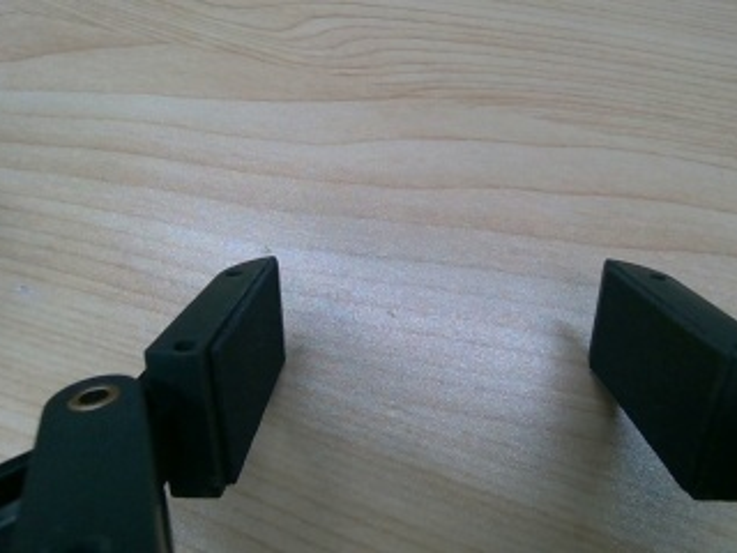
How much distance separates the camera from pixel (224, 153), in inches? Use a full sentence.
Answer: Pixel (224, 153) lies at roughly 5.4 in from the camera.
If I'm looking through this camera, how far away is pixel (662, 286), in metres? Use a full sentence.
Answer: Pixel (662, 286) has a depth from the camera of 0.077 m.
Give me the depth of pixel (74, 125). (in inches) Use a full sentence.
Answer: Measured from the camera, pixel (74, 125) is 5.6 in away.
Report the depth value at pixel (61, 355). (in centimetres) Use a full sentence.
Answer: Pixel (61, 355) lies at roughly 11.1 cm from the camera.
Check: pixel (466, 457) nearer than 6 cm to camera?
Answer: No
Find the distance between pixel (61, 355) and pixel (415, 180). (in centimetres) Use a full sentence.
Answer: The estimated distance from pixel (415, 180) to pixel (61, 355) is 9.1 cm.
